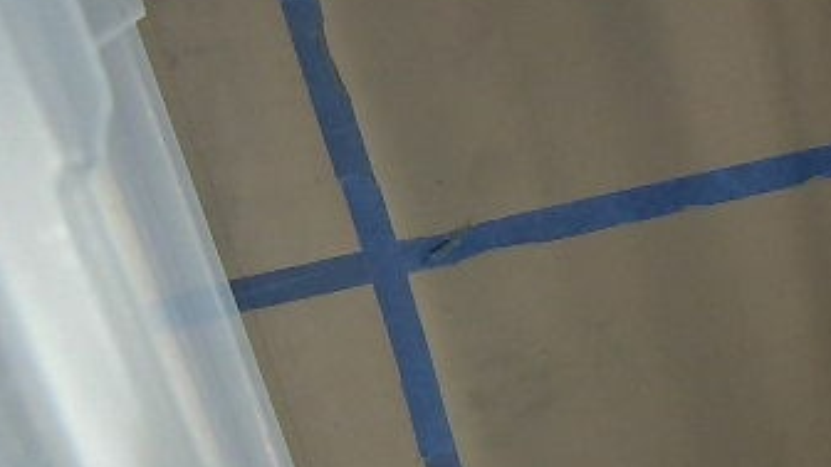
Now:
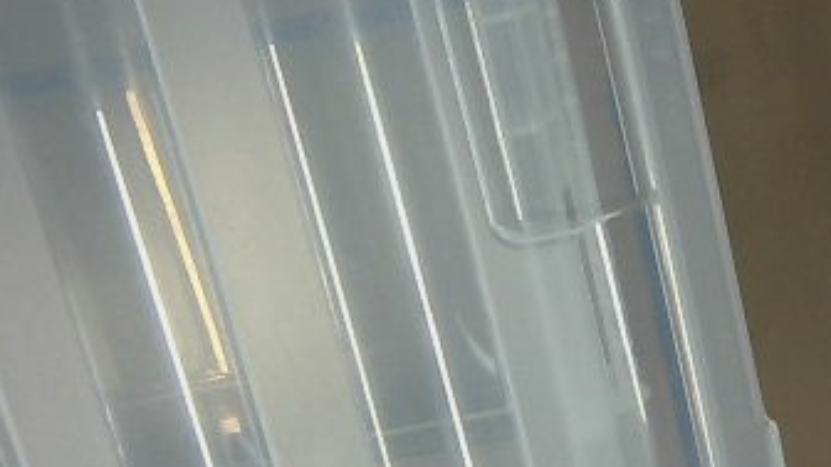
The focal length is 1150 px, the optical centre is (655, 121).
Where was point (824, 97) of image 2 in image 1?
[701, 414]
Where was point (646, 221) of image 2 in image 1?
out of view
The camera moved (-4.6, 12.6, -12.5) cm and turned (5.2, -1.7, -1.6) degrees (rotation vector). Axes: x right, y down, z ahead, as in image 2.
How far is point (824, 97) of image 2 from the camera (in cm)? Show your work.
In image 1: (701, 414)
Lens distortion: small
Without the rotation = (701, 414) rotated by (-5.2, 1.7, 1.6) degrees = (727, 530)
Disparity in y = 530 − 97 = 433 px
Pixels from centre = 530 − 121 = 409 px
Depth = (focal length × move down − pixels from centre × move ahead) ÷ disparity = (1150 × 12.6 − 409 × (-12.5)) ÷ 433 = (14490 − (-5112.5)) ÷ 433 = 19602.5 ÷ 433 = 45.3 cm
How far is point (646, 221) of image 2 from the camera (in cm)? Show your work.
In image 1: out of view, so can't triangulate
Depth ≈ 28.0 cm
